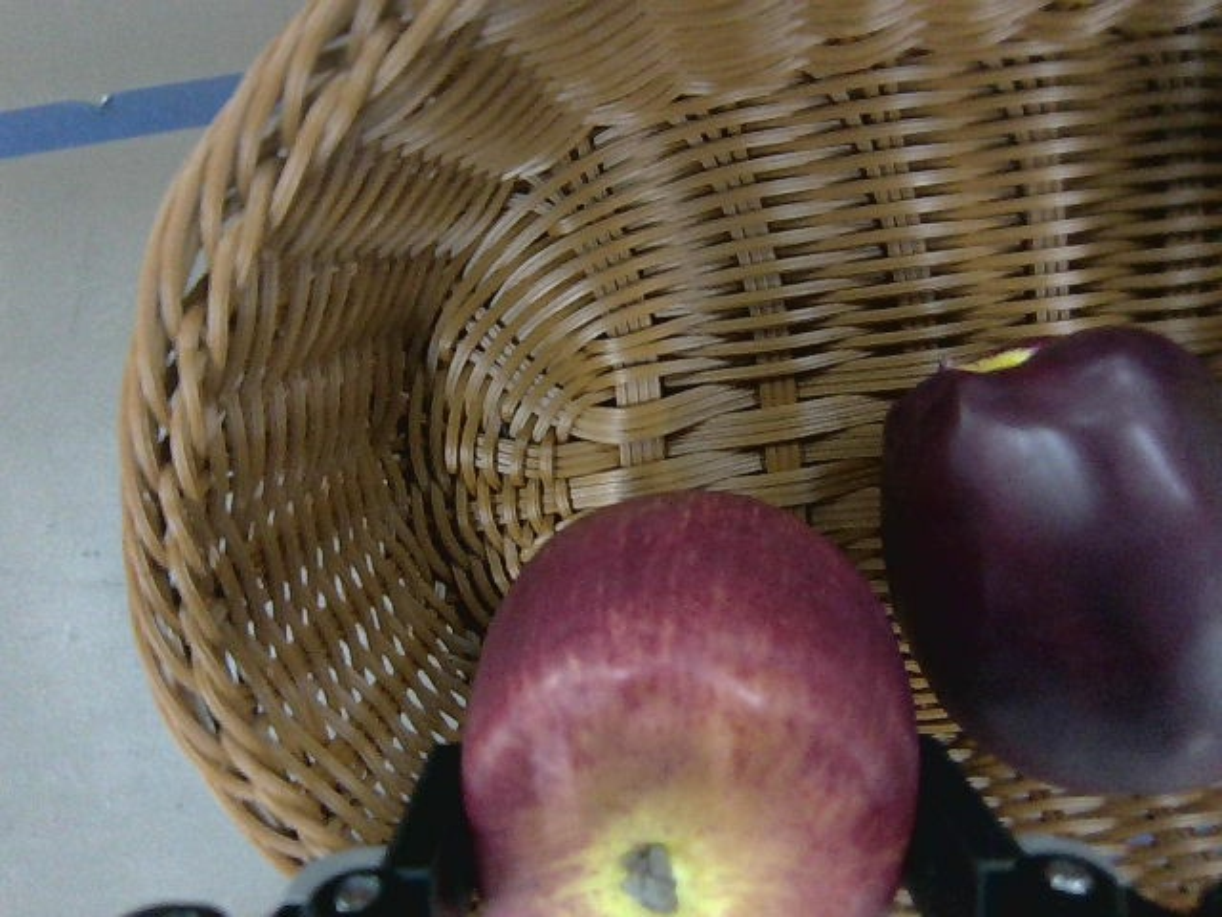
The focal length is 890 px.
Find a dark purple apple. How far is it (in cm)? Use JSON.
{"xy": [1054, 467], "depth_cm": 15.5}
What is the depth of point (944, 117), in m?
0.197
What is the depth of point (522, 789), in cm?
12.2
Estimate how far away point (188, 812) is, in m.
0.252
